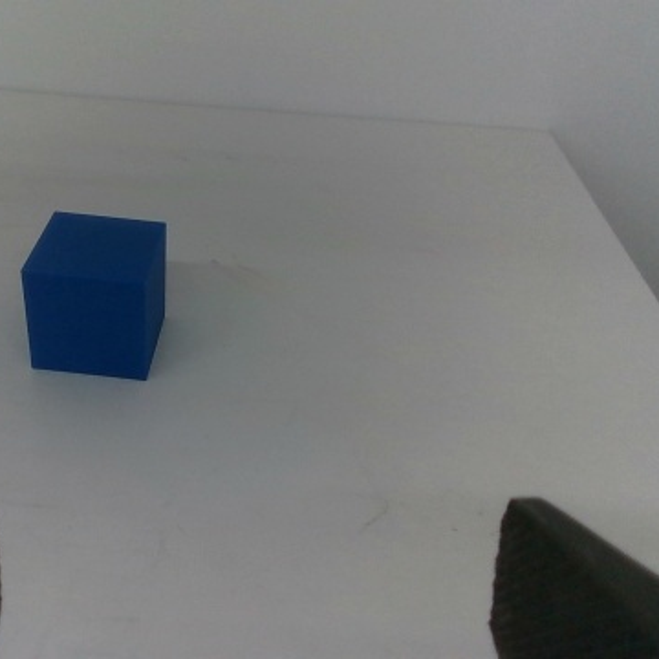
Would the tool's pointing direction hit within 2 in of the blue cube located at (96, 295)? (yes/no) no
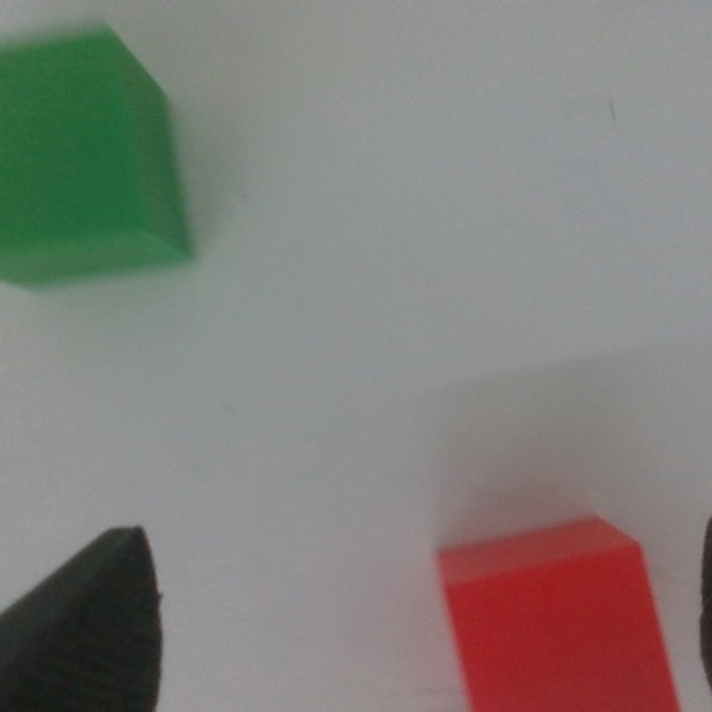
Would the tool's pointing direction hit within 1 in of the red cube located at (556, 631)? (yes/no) no
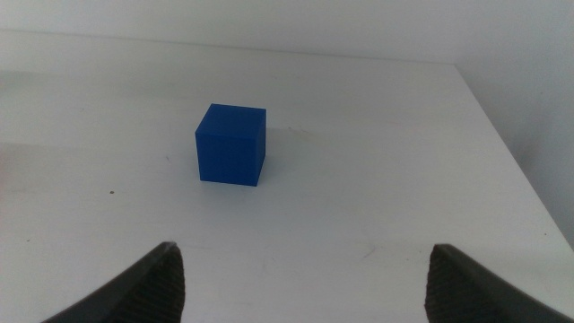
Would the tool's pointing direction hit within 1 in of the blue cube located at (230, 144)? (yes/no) no
